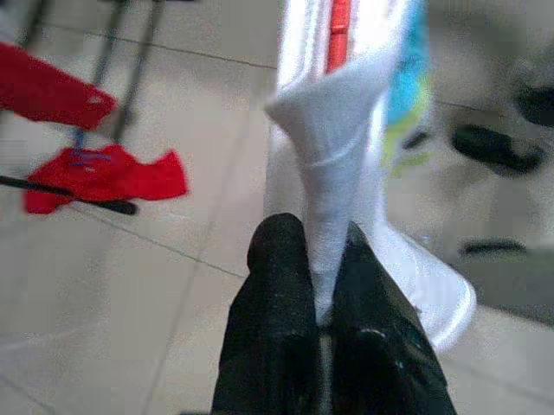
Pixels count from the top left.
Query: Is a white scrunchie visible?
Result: No.
Query: Locate a tiled floor and estimate the distance from the camera (cm).
Result: <129, 285>, 91.3 centimeters
